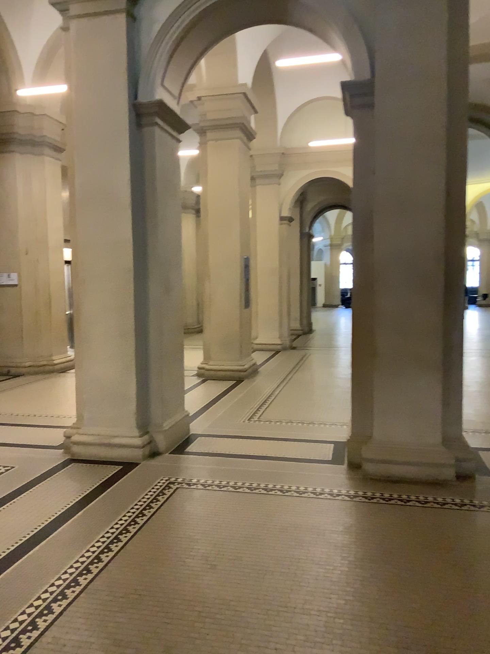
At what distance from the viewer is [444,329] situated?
14.4 feet

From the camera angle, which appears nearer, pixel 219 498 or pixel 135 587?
pixel 135 587

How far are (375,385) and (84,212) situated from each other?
117 inches

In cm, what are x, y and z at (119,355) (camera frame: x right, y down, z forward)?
(-113, 32, 495)

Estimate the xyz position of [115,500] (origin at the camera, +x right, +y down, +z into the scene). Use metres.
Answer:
(-0.92, 1.29, 3.88)

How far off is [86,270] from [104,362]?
2.79ft

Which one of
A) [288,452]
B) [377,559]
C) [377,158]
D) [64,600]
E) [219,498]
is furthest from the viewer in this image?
[288,452]

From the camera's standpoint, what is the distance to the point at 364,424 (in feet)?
15.0

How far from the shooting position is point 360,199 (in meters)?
4.40

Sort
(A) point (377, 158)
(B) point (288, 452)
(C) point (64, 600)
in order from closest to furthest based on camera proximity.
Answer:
(C) point (64, 600)
(A) point (377, 158)
(B) point (288, 452)

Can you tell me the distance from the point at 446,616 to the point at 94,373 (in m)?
3.49

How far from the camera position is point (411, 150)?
167 inches

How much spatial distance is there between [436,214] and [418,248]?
298 mm

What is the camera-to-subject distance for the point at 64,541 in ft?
10.7

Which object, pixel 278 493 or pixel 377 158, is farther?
pixel 377 158

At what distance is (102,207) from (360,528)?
3405mm

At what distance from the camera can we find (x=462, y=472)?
4.27 m

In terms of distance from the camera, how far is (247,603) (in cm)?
266

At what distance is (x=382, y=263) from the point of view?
4.40 metres

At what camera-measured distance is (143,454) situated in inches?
191

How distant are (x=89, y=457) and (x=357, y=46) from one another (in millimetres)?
4150

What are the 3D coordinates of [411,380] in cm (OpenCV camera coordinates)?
(134, 49, 435)

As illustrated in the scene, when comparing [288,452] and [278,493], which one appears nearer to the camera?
[278,493]
